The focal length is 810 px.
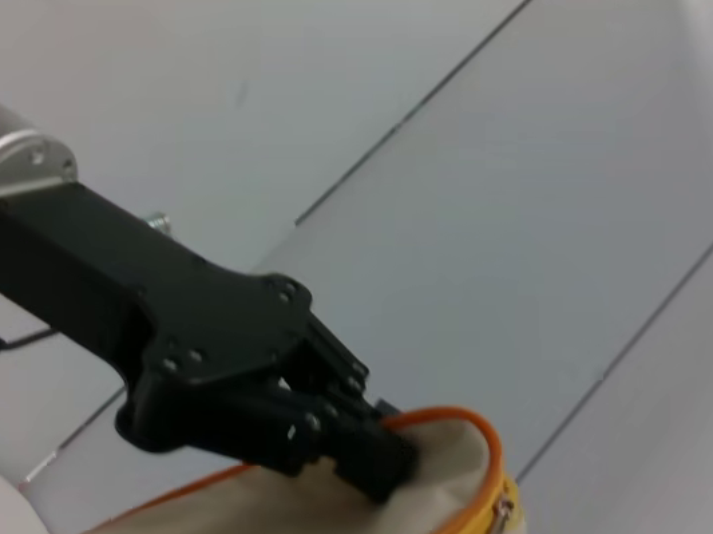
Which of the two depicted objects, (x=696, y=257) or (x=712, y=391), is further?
(x=696, y=257)

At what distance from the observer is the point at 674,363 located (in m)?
0.67

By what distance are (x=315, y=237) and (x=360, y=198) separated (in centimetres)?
7.1

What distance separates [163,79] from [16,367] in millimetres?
324

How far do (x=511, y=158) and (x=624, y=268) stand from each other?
8.04 inches

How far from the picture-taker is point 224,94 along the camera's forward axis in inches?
33.56

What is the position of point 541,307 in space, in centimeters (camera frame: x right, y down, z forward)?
(17.3, 3.8, 75.8)

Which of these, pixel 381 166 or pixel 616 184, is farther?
pixel 381 166

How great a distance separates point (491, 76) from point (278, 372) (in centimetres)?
84.5

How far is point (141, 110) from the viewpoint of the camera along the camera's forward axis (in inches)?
31.58

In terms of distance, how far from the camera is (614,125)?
0.87 metres

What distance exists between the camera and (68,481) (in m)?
0.85

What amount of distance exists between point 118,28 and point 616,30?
1.854 feet

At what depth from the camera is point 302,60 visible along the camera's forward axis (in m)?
0.90

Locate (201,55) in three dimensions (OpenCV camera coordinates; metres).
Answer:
(-0.156, -0.212, 0.819)

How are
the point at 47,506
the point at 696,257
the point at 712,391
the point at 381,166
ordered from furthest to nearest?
the point at 381,166 > the point at 47,506 > the point at 696,257 > the point at 712,391

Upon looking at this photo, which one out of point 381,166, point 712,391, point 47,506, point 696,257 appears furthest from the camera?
point 381,166

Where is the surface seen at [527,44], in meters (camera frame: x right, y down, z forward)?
(0.211, -0.274, 1.007)

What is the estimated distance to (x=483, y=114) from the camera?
95.9 centimetres

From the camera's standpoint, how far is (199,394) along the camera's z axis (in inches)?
7.46

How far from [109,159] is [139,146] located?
0.03m

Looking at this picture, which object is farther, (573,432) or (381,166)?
(381,166)

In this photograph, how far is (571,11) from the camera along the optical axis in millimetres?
1013
